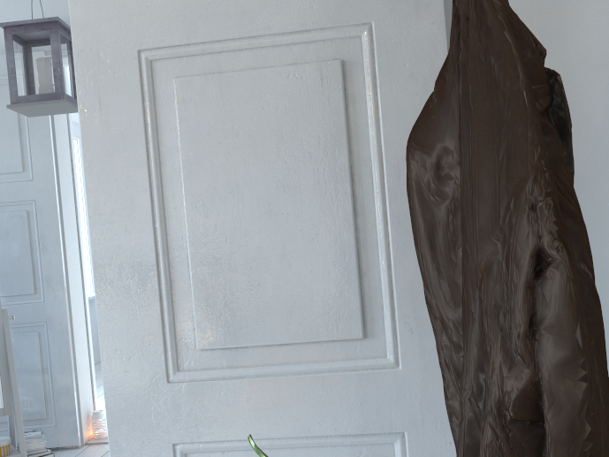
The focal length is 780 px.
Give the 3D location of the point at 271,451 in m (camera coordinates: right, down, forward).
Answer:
(-0.06, 0.40, 1.40)

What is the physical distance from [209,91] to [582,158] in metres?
0.68

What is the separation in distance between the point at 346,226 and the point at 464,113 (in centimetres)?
39

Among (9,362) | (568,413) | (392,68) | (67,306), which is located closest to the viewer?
(568,413)

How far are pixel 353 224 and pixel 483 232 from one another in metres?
0.41

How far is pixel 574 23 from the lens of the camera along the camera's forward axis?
144 centimetres

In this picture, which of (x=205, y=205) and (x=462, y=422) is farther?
(x=205, y=205)

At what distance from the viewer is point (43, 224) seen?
14.9 ft

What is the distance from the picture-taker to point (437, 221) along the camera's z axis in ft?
3.56

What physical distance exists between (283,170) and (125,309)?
385mm

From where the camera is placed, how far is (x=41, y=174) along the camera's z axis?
14.9 feet

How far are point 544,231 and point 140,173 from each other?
2.48ft

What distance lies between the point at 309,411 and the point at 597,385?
1.83ft

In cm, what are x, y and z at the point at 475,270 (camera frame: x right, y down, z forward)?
(22, 5, 100)

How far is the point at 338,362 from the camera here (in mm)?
1388

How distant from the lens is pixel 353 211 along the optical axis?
139 centimetres

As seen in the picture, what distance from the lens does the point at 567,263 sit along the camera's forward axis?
0.93m

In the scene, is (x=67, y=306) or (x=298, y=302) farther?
(x=67, y=306)

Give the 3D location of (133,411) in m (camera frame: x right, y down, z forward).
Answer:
(-0.31, 0.34, 1.41)

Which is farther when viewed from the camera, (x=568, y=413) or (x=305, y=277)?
(x=305, y=277)

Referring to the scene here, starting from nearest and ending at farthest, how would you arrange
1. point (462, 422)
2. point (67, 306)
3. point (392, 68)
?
point (462, 422)
point (392, 68)
point (67, 306)

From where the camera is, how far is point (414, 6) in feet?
4.52

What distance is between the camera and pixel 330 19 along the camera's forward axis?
54.7 inches
